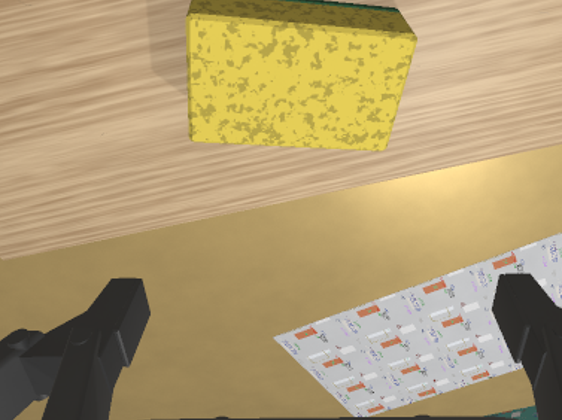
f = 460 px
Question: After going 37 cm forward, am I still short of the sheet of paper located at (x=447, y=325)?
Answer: no

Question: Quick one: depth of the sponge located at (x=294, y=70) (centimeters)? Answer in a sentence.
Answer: The sponge located at (x=294, y=70) has a depth from the camera of 21.9 cm.

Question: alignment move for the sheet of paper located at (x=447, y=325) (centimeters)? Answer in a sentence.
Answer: Along its own axes, the gripper should go toward the sheet of paper located at (x=447, y=325) by 12.4 cm to the right and 25.3 cm down.

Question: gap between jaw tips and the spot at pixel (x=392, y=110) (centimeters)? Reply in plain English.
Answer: Straight-line range from the fingertips to the spot at pixel (x=392, y=110): 12.8 cm.

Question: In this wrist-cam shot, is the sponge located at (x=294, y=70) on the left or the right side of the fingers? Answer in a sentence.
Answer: For alignment with the sponge located at (x=294, y=70), the direction of travel is left.

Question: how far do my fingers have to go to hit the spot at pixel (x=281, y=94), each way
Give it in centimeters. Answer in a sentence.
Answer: To land the fingertips on the spot at pixel (x=281, y=94), translate the gripper 1.8 cm to the left, 1.7 cm up and 11.4 cm forward.

